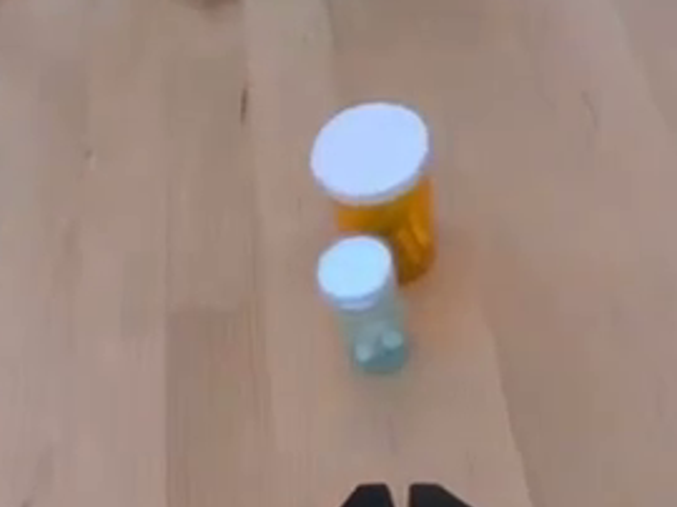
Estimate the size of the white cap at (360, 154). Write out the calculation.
Real size ≈ 4.4 cm
Edges: (312, 154), (427, 154)
Size in pixels = 427 - 312 = 115 px
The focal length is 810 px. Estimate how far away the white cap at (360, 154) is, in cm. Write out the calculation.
Distance from the camera = focal length × real size / size in pixels = 810 × 4.4 / 115 = 31.0 cm
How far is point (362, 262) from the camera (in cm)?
28.7
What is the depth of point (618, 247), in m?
0.337
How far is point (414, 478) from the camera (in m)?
0.312
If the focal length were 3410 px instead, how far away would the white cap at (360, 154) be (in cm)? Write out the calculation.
Distance from the camera = focal length × real size / size in pixels = 3410 × 4.4 / 115 = 130.5 cm
